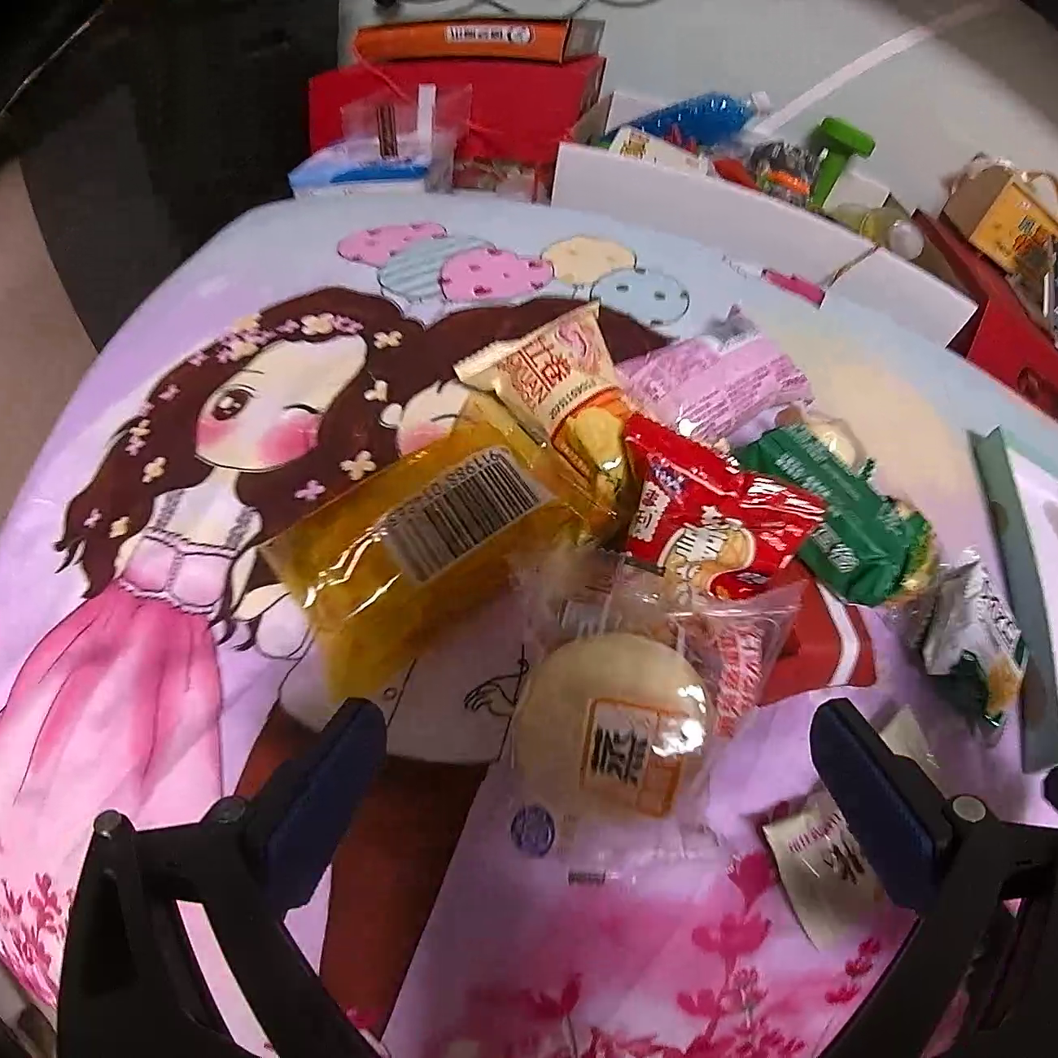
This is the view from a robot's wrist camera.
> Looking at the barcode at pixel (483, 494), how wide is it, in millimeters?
23 mm.
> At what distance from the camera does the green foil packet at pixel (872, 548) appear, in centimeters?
16 cm.
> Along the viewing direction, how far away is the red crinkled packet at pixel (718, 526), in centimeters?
15 cm.
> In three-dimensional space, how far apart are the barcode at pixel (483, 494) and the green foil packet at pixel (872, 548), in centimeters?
13 cm.
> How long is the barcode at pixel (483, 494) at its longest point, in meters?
0.05 m.
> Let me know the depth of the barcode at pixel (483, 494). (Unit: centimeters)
14 cm.
